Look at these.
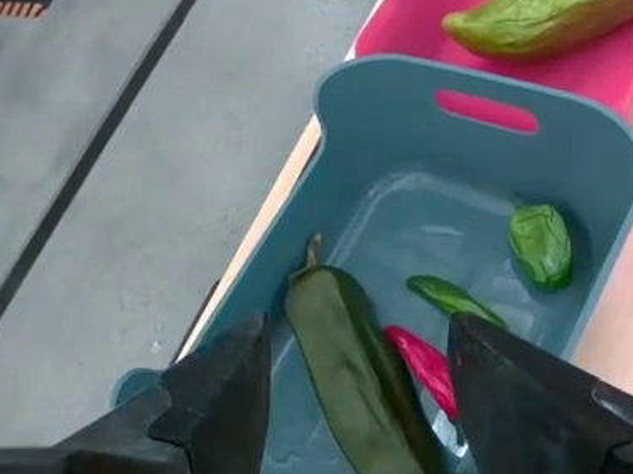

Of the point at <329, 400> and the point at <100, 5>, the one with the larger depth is the point at <100, 5>.
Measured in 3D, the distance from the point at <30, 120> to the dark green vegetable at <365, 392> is 196.6 cm.
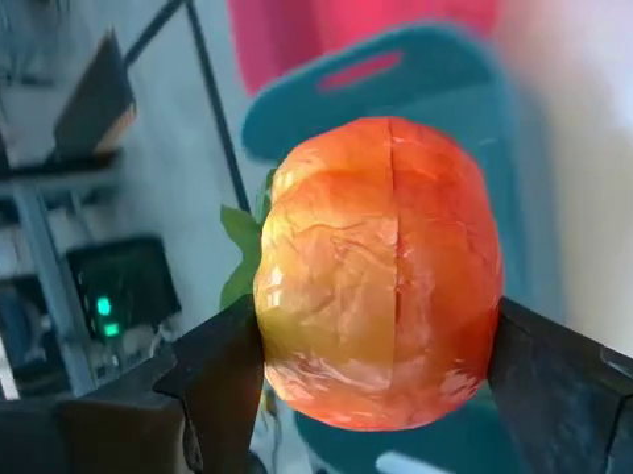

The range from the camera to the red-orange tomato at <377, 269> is 8.3 cm.
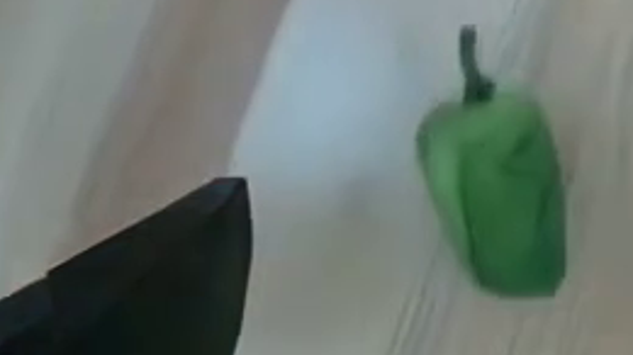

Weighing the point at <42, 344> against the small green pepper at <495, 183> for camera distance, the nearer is the point at <42, 344>.
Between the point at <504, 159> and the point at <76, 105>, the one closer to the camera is the point at <504, 159>.
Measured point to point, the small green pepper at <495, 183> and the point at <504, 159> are 0.5 cm apart.
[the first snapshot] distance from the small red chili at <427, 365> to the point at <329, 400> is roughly 4.8 cm
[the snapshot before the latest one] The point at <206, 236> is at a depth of 204.7 cm.
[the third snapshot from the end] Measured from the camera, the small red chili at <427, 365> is 24.7 cm away.
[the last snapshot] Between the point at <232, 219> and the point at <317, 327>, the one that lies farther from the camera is the point at <317, 327>.
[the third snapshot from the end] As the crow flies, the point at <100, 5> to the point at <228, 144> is 96.9 cm.
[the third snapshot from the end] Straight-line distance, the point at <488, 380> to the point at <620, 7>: 26.9 cm.
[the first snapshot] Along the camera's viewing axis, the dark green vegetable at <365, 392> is 23.0 cm out.
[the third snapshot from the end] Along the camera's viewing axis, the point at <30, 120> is 185.7 cm out.
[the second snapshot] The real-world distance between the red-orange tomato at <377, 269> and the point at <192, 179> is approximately 204.3 cm.
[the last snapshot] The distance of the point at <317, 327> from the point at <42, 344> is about 9.9 cm.
